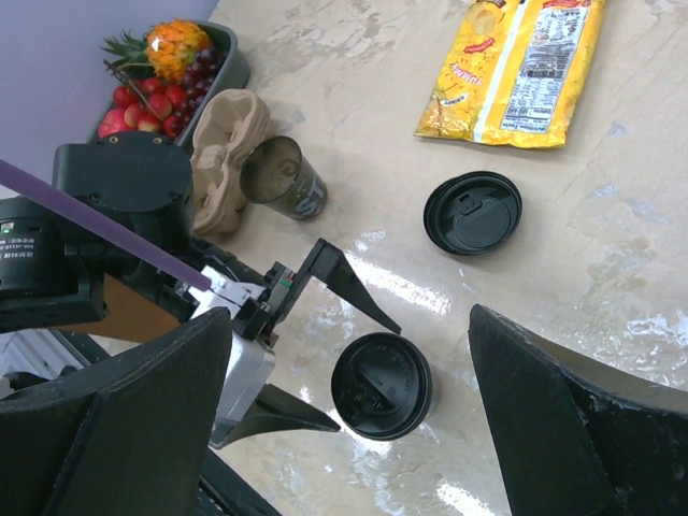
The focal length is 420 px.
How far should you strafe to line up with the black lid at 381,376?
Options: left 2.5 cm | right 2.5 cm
right 2.5 cm
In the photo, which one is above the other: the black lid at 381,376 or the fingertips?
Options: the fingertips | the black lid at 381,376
the fingertips
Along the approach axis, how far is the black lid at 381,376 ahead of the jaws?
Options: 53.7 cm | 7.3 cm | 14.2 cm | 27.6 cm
7.3 cm
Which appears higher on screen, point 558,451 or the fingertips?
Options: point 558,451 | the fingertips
the fingertips
